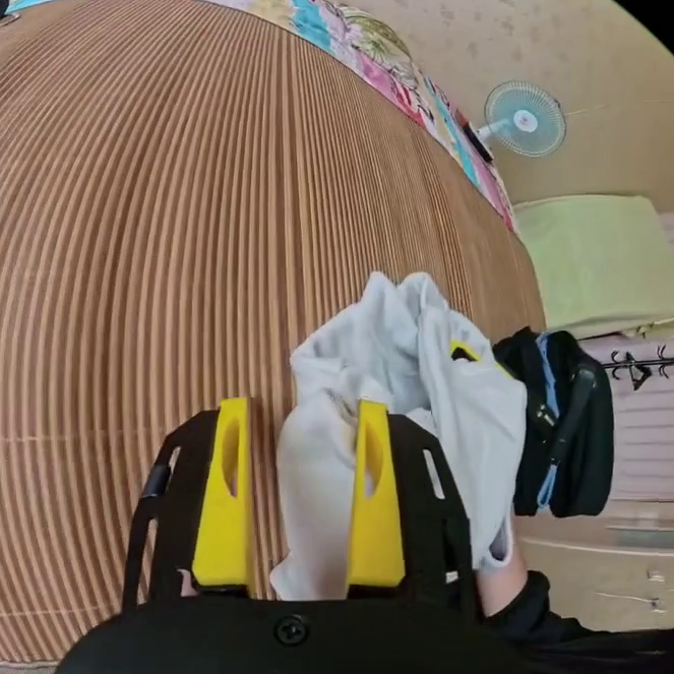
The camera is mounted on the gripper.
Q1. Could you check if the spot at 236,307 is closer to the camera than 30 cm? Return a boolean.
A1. true

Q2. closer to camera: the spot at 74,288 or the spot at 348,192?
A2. the spot at 74,288

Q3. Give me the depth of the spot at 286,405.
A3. 26 cm

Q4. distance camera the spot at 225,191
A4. 28 cm

